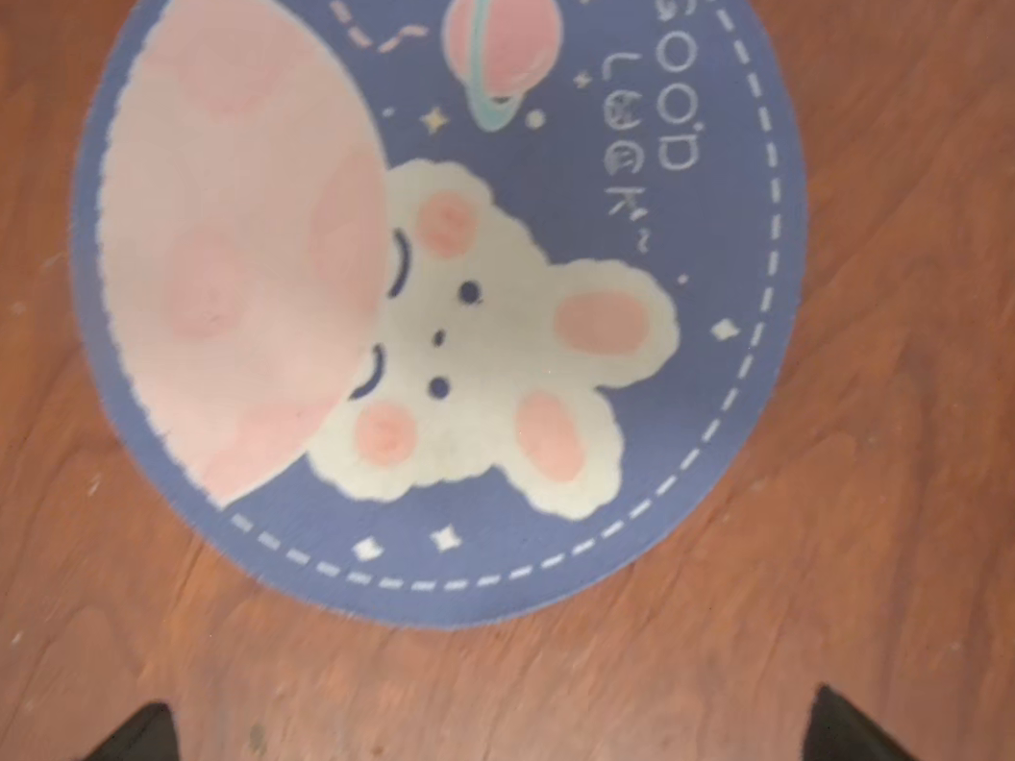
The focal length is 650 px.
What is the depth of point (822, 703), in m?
0.090
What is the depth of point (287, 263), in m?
0.161
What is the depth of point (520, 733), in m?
0.159
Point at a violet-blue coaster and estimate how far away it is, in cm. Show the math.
Pixel: (437, 248)
Endpoints: (90, 115), (787, 339)
Apparent size = sqrt((787 - 90)^2 + (339 - 115)^2) = 732 px
Physical size: about 18.2 cm
Depth = focal length * physical size / apparent size = 650 * 18.2 / 732 = 16.2 cm
